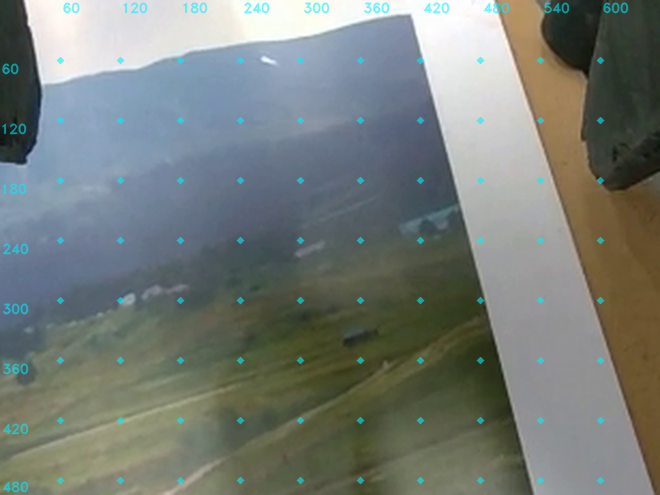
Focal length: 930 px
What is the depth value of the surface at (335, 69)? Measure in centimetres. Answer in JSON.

{"value_cm": 19.0}

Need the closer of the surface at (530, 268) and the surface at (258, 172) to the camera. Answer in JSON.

{"value": "surface at (530, 268)"}

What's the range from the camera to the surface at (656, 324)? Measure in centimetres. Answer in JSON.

{"value_cm": 14.6}

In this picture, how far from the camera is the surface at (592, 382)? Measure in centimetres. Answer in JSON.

{"value_cm": 14.5}

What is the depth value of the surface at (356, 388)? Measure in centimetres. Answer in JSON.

{"value_cm": 15.5}

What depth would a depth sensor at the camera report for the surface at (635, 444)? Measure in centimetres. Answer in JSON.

{"value_cm": 13.8}

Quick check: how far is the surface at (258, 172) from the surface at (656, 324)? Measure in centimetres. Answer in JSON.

{"value_cm": 8.0}

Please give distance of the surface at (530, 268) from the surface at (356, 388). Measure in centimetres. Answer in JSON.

{"value_cm": 3.5}

